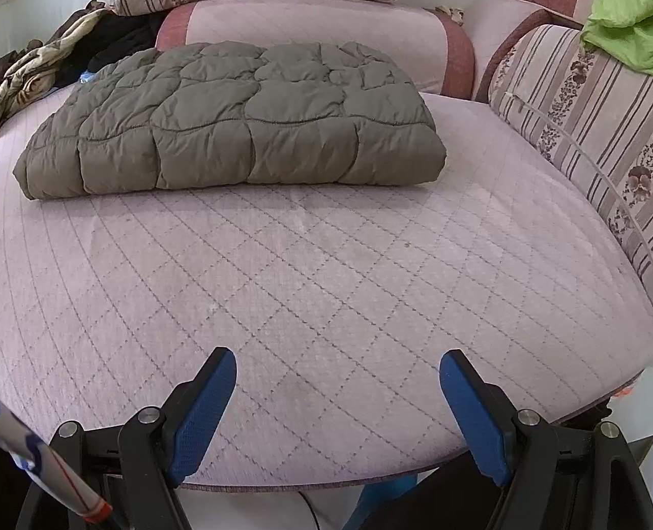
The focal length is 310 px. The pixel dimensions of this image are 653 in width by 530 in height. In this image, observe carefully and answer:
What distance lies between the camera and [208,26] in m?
0.527

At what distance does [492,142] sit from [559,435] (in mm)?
598

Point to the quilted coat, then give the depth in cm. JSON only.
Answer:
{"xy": [237, 120], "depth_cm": 26.6}

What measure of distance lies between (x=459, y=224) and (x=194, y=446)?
330 mm

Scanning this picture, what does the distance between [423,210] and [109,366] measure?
339 mm

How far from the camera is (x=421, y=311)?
0.246 meters

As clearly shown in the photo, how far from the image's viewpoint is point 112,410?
0.538 ft

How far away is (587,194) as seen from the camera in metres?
0.419

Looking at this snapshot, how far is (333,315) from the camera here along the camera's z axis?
0.234 m

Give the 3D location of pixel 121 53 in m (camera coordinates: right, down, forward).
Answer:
(-0.554, -0.563, 0.551)

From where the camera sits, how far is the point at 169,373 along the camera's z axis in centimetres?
18.7

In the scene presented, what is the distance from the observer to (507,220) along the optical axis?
0.344 metres

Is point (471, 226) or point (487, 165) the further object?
point (487, 165)

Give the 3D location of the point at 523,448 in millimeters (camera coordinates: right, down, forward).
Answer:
(50, 47, 58)

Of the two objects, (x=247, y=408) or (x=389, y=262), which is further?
(x=389, y=262)

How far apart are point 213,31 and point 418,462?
0.829m

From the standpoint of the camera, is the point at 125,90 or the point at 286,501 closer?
the point at 125,90

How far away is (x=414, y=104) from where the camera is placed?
12.15 inches
